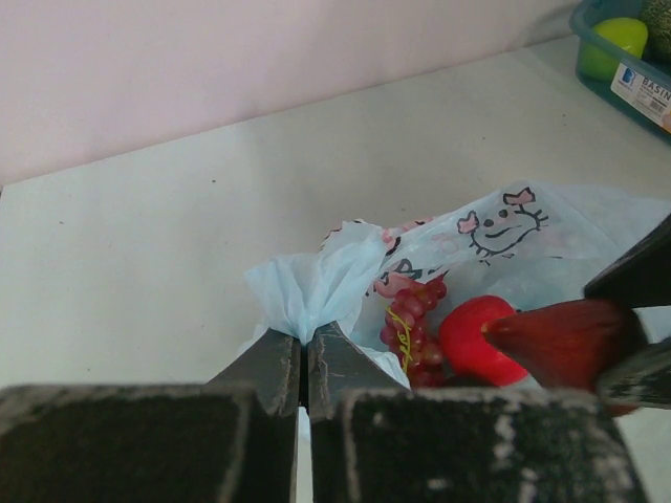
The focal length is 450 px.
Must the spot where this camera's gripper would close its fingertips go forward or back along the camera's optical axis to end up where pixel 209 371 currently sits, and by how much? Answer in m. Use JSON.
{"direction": "forward", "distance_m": 0.293}

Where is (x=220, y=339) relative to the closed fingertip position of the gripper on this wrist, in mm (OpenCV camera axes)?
(-110, 72, 314)

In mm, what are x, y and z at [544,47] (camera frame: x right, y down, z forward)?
(325, -318, 715)

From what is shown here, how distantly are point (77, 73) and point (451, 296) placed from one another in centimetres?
52.7

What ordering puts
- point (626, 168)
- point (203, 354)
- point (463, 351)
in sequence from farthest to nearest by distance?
point (626, 168) → point (203, 354) → point (463, 351)

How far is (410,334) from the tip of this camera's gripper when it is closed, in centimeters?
25.9

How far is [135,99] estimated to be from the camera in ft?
1.97

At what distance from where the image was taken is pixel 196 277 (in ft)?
1.68

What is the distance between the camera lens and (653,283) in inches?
7.71

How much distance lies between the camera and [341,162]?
0.60 metres

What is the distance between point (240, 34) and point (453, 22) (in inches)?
12.02

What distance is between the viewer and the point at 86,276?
20.67 inches

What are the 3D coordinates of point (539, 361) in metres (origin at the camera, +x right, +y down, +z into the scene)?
(0.088, 0.047, 0.198)

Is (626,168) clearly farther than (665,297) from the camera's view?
Yes

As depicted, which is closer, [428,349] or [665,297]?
[665,297]

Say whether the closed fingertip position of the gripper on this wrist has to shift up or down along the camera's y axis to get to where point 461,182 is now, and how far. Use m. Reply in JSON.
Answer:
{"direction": "up", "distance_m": 0.104}

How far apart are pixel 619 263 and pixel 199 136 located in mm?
588

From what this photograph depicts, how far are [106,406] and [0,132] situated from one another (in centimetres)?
71.9

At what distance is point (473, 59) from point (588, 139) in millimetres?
227

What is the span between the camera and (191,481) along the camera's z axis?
3.0 centimetres

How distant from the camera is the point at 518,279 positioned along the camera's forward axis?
438 millimetres

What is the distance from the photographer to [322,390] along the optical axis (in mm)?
78

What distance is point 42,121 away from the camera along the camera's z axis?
583mm

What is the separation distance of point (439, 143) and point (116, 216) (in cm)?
43.8

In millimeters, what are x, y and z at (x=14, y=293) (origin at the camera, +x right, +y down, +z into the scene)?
(-385, 51, 517)

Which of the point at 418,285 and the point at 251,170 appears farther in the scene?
the point at 251,170

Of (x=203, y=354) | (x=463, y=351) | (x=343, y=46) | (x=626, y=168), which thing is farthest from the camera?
(x=343, y=46)
